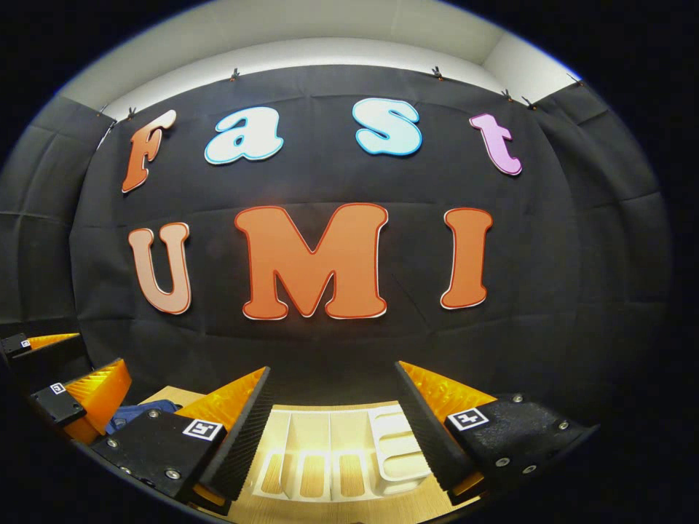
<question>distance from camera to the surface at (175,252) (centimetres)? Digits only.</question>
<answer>48.0</answer>
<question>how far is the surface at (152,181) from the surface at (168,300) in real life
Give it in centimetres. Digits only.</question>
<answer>40.6</answer>
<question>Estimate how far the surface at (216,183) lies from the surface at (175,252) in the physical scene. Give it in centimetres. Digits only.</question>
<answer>23.4</answer>
